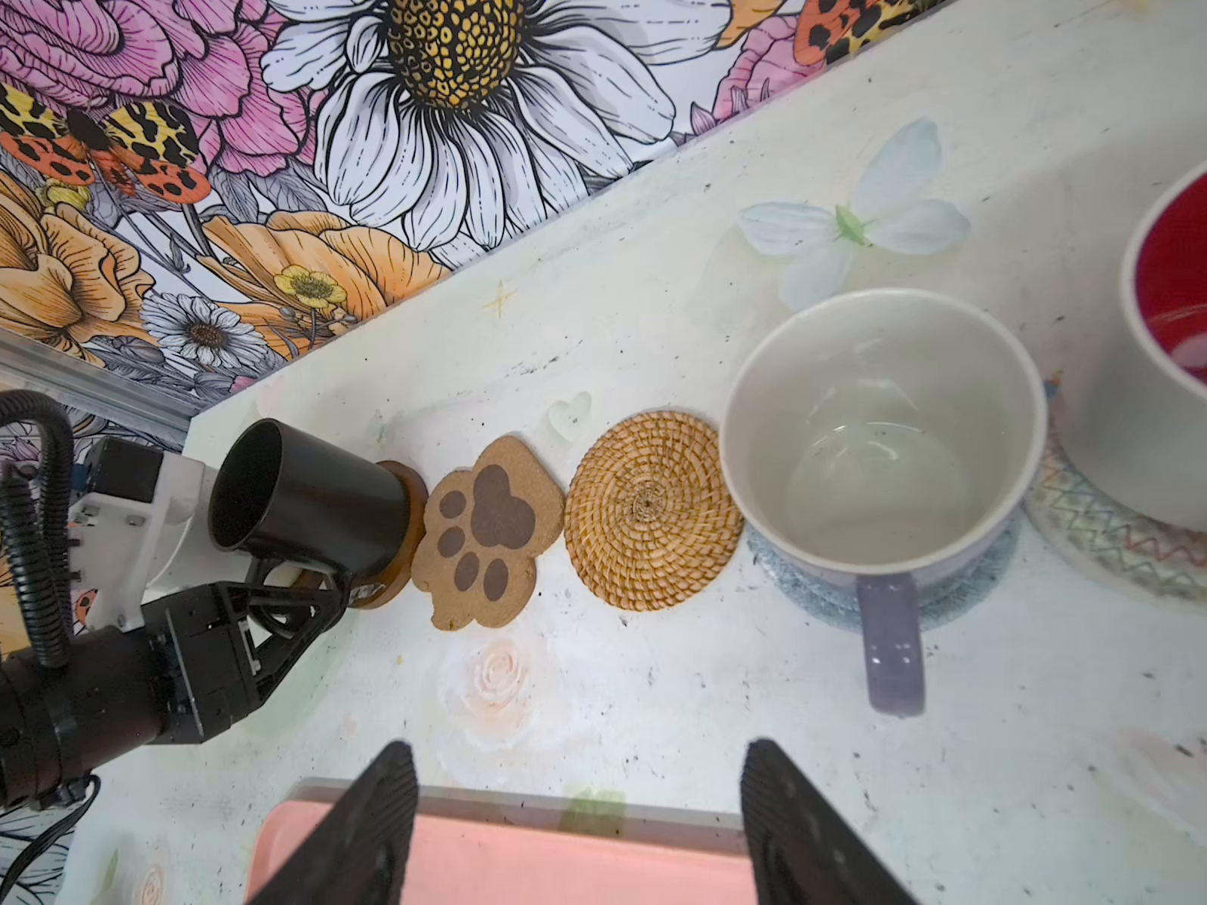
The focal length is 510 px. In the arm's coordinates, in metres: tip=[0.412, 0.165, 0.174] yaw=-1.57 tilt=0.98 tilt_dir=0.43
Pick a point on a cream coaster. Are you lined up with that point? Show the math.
Cream coaster: pixel (1122, 549)
Spot straight below the gripper: (767, 728)
Offset right in the picture ≈ 0.131 m
Offset up in the picture ≈ 0.057 m
Picture right, in the arm's axes = (cos(yaw), sin(yaw)) = (cos(-1.57), sin(-1.57)) = (0.001, -1.000)
Picture up, in the arm's axes = (-sin(yaw), cos(yaw)) = (1.000, 0.001)
Move = offset right × picture right + offset up × picture up = 0.131 × (0.001, -1.000) + 0.057 × (1.000, 0.001) = (0.057, -0.131) m
Target = tip + move = (0.412, 0.165) + (0.057, -0.131) = (0.469, 0.034) m
Length of the move = √(0.057² + (-0.131)²) = 0.143 m
Lined up (within 0.02 m)? 0.143 ≥ 0.02, so no
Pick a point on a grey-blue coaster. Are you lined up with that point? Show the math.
Grey-blue coaster: pixel (966, 604)
Spot straight below the gripper: (767, 728)
Offset right in the picture ≈ 0.082 m
Offset up in the picture ≈ 0.043 m
Picture right, in the arm's axes = (cos(yaw), sin(yaw)) = (cos(-1.57), sin(-1.57)) = (0.001, -1.000)
Picture up, in the arm's axes = (-sin(yaw), cos(yaw)) = (1.000, 0.001)
Move = offset right × picture right + offset up × picture up = 0.082 × (0.001, -1.000) + 0.043 × (1.000, 0.001) = (0.043, -0.082) m
Target = tip + move = (0.412, 0.165) + (0.043, -0.082) = (0.455, 0.083) m
Length of the move = √(0.043² + (-0.082)²) = 0.093 m
Lined up (within 0.02 m)? 0.093 ≥ 0.02, so no
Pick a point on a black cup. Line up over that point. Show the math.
Black cup: pixel (306, 502)
Spot straight below the gripper: (767, 728)
Offset right in the picture ≈ -0.234 m
Offset up in the picture ≈ 0.115 m
Picture right, in the arm's axes = (cos(yaw), sin(yaw)) = (cos(-1.57), sin(-1.57)) = (0.001, -1.000)
Picture up, in the arm's axes = (-sin(yaw), cos(yaw)) = (1.000, 0.001)
Move = offset right × picture right + offset up × picture up = -0.234 × (0.001, -1.000) + 0.115 × (1.000, 0.001) = (0.115, 0.234) m
Target = tip + move = (0.412, 0.165) + (0.115, 0.234) = (0.527, 0.399) m
Length of the move = √(0.115² + 0.234²) = 0.261 m
Already lined up (within 0.02 m)? 0.261 ≥ 0.02, so no
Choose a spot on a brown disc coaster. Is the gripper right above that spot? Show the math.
Brown disc coaster: pixel (404, 549)
Spot straight below the gripper: (767, 728)
Offset right in the picture ≈ -0.235 m
Offset up in the picture ≈ 0.106 m
Picture right, in the arm's axes = (cos(yaw), sin(yaw)) = (cos(-1.57), sin(-1.57)) = (0.001, -1.000)
Picture up, in the arm's axes = (-sin(yaw), cos(yaw)) = (1.000, 0.001)
Move = offset right × picture right + offset up × picture up = -0.235 × (0.001, -1.000) + 0.106 × (1.000, 0.001) = (0.106, 0.235) m
Target = tip + move = (0.412, 0.165) + (0.106, 0.235) = (0.518, 0.400) m
Length of the move = √(0.106² + 0.235²) = 0.258 m
Lined up (within 0.02 m)? 0.258 ≥ 0.02, so no
